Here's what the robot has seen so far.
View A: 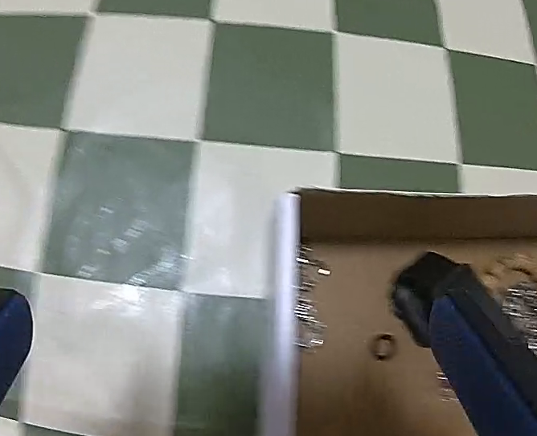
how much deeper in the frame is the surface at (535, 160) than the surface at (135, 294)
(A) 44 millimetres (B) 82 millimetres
(A) 44 millimetres

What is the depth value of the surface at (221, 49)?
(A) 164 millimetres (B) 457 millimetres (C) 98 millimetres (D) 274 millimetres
(D) 274 millimetres

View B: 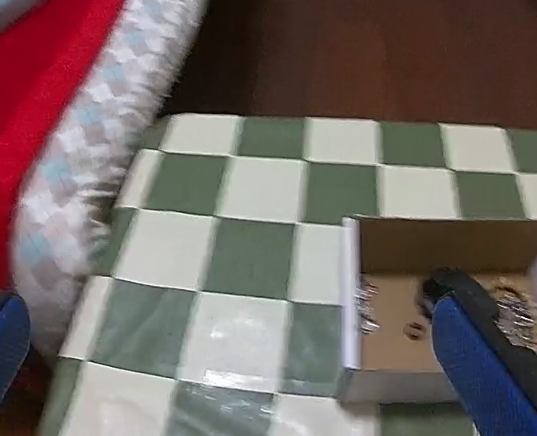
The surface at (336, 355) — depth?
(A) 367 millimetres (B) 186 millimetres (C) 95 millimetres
(A) 367 millimetres

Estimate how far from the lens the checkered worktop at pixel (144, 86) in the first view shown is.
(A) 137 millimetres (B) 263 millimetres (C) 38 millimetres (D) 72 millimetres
(B) 263 millimetres

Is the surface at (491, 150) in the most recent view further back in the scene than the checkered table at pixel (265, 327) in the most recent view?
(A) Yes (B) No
(A) Yes

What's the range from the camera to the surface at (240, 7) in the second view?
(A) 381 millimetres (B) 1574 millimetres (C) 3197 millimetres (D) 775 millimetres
(B) 1574 millimetres

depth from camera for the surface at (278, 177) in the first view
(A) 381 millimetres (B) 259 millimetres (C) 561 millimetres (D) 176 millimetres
(B) 259 millimetres

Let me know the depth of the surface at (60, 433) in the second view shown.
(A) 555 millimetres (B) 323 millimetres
(B) 323 millimetres

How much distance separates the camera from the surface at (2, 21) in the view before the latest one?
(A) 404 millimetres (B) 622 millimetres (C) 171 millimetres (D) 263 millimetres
(D) 263 millimetres

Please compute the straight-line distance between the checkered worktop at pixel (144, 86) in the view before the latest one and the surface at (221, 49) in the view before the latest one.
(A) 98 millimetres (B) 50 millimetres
(B) 50 millimetres

